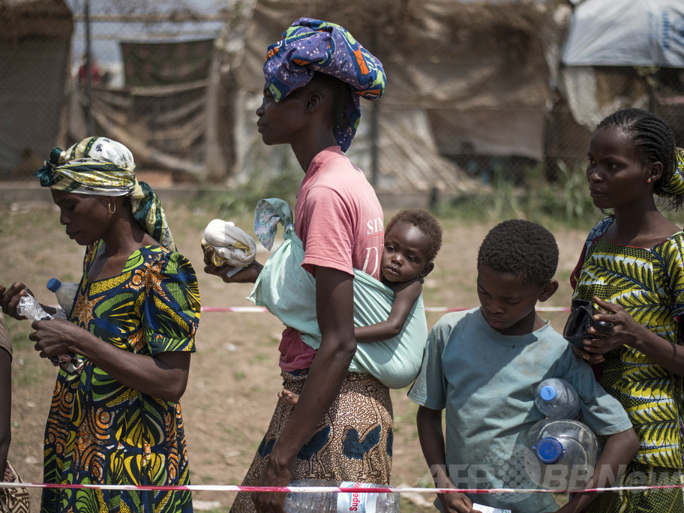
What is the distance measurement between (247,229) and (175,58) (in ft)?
12.8

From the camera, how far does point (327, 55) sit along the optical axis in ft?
6.59

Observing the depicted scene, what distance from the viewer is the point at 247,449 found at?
470 centimetres

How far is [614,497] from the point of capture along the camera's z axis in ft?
7.57

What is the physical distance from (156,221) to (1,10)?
30.8ft

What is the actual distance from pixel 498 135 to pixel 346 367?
979 cm

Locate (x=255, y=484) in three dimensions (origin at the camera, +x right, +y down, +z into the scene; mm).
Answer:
(-292, 766, 2210)

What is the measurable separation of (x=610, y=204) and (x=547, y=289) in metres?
0.38

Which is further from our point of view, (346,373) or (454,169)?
(454,169)

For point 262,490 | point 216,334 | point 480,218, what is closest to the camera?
point 262,490

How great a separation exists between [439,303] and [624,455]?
189 inches

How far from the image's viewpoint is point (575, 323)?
2259 millimetres

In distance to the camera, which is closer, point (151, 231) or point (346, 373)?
point (346, 373)

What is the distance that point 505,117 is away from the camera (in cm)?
1098

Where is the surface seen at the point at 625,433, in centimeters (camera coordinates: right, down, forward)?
(95, 59, 220)

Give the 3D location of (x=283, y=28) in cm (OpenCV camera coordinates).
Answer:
(-90, -353, 1019)

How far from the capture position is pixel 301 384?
2137 millimetres

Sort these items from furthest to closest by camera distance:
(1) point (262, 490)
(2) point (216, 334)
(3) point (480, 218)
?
(3) point (480, 218)
(2) point (216, 334)
(1) point (262, 490)

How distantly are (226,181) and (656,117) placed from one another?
9.08 metres

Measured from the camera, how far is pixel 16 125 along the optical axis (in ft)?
35.2

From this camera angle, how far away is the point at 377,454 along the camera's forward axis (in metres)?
2.17

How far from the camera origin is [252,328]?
6.54 meters

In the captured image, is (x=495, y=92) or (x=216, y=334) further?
(x=495, y=92)
